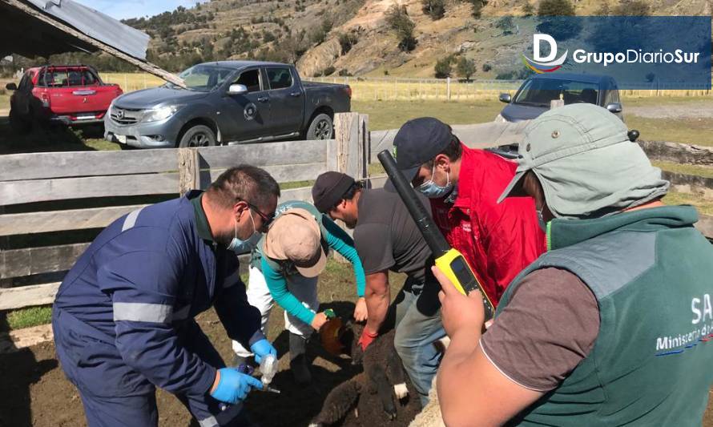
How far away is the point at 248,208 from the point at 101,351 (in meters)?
0.91

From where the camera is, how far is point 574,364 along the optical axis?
131cm

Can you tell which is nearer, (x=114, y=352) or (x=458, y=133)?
(x=114, y=352)

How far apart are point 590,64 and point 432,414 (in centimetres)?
5043

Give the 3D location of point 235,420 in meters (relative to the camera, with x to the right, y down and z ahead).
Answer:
(-0.65, 1.11, 3.12)

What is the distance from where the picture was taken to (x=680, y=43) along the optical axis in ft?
165

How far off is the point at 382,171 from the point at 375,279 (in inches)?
295

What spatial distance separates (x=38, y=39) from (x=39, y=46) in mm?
1733

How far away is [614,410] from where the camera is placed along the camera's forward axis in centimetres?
140

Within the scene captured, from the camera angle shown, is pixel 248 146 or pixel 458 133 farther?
pixel 458 133

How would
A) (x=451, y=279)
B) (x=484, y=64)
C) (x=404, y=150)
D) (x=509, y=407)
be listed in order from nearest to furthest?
(x=509, y=407) < (x=451, y=279) < (x=404, y=150) < (x=484, y=64)

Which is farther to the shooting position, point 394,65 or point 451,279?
point 394,65

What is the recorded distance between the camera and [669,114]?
2312 centimetres

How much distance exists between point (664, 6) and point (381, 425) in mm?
73884

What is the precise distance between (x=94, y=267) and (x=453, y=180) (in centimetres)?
189

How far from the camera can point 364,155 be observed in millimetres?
6871

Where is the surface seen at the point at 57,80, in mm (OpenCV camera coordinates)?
(-8233, -3659, 15984)

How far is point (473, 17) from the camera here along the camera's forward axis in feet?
235

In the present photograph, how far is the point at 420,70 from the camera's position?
59469 millimetres

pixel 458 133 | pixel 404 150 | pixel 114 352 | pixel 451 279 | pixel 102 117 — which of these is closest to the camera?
pixel 451 279

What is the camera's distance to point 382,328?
445 centimetres

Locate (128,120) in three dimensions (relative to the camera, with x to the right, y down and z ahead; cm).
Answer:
(-421, -172, 1073)

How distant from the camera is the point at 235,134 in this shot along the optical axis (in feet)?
37.0
